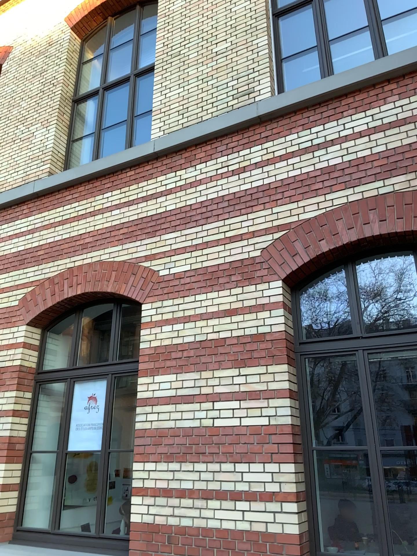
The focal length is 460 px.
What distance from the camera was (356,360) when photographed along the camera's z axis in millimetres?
3908

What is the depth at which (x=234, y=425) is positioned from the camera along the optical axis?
156 inches

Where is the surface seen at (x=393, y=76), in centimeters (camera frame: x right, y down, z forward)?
(174, -184, 433)

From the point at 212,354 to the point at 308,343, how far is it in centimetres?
88

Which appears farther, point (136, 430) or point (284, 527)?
point (136, 430)

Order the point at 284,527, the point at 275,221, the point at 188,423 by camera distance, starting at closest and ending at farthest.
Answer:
the point at 284,527
the point at 188,423
the point at 275,221

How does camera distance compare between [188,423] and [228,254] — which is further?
[228,254]

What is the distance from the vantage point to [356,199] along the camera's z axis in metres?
4.15

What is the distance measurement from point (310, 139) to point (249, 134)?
70cm

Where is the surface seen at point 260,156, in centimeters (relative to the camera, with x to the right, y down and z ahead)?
(55, -120, 480)

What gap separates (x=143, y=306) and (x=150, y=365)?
642mm

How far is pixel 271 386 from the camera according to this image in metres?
3.93

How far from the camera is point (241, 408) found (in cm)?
399

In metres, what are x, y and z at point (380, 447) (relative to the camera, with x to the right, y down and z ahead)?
(1.35, 1.37, 3.60)

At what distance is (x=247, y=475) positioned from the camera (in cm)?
376

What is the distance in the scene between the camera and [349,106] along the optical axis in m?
4.48

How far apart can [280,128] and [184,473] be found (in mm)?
3483

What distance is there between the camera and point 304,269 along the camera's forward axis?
4266mm

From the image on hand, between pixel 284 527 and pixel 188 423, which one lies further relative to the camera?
pixel 188 423

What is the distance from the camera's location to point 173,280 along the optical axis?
4.80 m

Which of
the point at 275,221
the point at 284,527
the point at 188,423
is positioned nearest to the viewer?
the point at 284,527

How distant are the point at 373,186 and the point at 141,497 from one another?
137 inches

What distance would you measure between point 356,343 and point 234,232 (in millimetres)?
1577
